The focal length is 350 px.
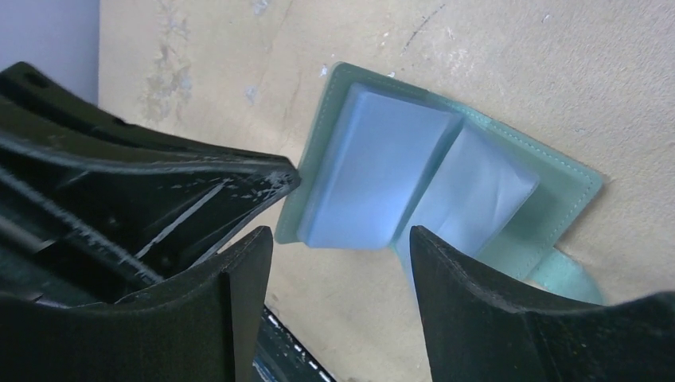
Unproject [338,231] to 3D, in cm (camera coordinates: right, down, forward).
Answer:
(-0.3, 2.0, 19.7)

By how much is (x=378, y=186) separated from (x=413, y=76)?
7.3cm

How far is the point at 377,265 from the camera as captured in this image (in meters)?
0.247

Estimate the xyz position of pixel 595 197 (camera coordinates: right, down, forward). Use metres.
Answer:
(0.119, 0.000, 0.161)

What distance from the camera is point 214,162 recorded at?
0.490ft

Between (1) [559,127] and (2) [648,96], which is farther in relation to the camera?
(1) [559,127]

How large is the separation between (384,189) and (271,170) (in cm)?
6.4

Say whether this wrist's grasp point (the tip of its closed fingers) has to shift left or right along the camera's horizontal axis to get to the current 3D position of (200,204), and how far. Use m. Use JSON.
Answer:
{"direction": "left", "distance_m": 0.063}

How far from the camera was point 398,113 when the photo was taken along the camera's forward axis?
0.165m

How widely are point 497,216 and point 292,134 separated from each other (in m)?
0.171

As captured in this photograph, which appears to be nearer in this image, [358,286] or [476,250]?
[476,250]

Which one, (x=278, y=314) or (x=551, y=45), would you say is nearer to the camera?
(x=551, y=45)

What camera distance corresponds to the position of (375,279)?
0.820 feet

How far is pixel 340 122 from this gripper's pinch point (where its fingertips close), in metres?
0.051

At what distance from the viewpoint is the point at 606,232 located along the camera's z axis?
0.161m

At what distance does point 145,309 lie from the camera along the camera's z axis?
0.191 feet

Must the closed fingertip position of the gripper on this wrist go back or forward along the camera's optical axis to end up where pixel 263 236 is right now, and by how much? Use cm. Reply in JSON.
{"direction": "back", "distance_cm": 1.8}

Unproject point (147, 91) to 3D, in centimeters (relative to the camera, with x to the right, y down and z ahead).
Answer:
(-23.8, -12.8, 41.5)

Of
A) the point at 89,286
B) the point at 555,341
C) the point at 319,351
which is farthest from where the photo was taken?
the point at 319,351

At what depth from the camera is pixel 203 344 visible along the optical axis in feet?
0.252

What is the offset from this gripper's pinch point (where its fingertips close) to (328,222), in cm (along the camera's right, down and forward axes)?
(-0.7, -0.1, 4.0)

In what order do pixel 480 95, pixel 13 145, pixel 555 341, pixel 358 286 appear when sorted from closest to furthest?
pixel 555 341 < pixel 13 145 < pixel 480 95 < pixel 358 286

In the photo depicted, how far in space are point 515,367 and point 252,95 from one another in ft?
0.939

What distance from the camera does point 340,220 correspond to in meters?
0.193

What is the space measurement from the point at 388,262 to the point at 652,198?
0.145 meters

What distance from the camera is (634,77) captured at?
14.6cm

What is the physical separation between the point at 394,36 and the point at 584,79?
0.106 m
